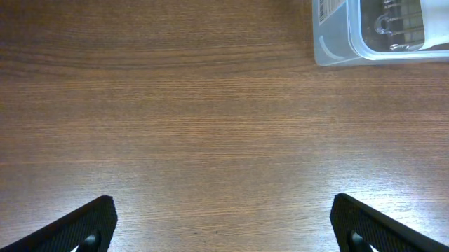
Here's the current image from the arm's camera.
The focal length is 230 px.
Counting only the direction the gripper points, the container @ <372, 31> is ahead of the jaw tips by 22.2 cm.
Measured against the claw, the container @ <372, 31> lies right.
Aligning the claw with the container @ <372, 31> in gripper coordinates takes 17.6 cm right and 5.6 cm up.
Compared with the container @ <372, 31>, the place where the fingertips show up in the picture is lower.
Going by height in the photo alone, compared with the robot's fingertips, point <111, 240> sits lower.
